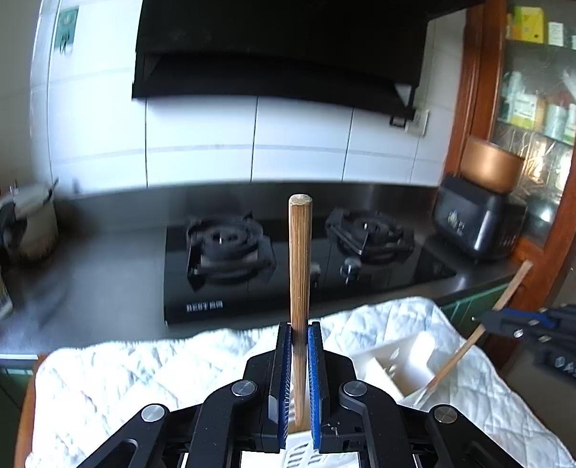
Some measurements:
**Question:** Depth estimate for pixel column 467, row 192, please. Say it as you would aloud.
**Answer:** Eight hundred millimetres

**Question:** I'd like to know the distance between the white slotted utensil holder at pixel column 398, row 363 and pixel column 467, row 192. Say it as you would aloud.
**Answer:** Seven hundred thirty-two millimetres

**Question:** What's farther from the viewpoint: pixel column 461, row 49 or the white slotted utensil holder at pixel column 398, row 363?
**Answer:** Pixel column 461, row 49

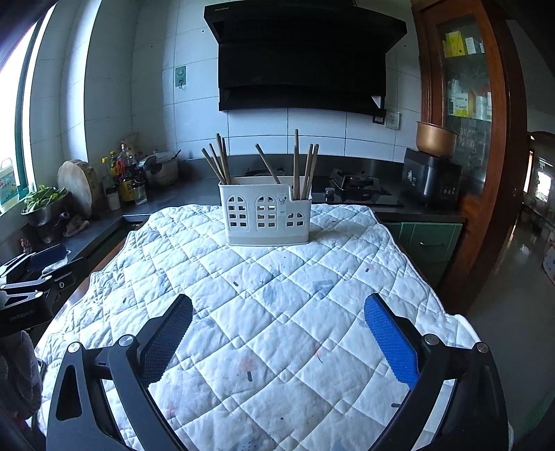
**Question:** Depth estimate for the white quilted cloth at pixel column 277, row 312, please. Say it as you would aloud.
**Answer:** Three hundred fifteen millimetres

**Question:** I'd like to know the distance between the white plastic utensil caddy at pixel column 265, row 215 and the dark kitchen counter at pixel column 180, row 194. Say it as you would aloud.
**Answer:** Six hundred forty-two millimetres

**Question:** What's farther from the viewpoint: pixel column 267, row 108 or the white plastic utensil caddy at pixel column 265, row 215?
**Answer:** Pixel column 267, row 108

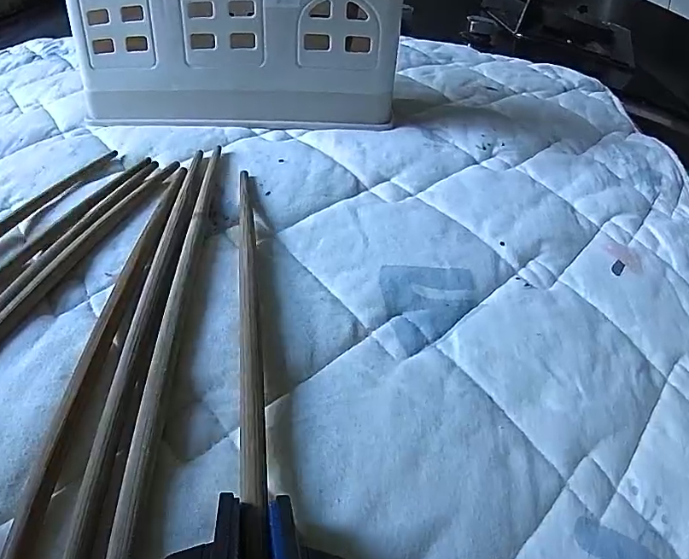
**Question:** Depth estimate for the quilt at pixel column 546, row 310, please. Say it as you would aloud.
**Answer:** One hundred ninety-eight millimetres

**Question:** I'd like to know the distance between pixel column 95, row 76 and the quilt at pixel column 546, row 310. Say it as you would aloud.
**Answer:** Two hundred seventy-six millimetres

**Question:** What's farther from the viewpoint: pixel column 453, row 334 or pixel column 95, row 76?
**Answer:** Pixel column 95, row 76

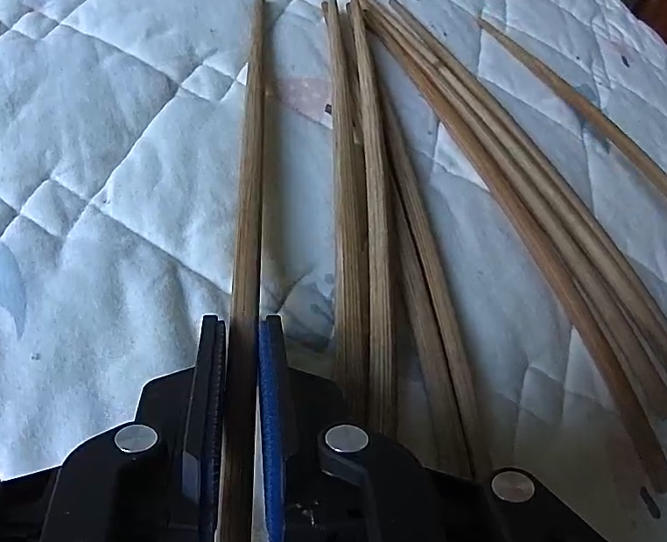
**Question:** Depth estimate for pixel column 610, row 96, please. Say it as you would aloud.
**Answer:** Two hundred eighty-three millimetres

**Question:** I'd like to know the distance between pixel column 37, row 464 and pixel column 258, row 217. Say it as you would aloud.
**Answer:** Ninety-one millimetres

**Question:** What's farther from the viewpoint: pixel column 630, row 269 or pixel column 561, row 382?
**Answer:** Pixel column 630, row 269

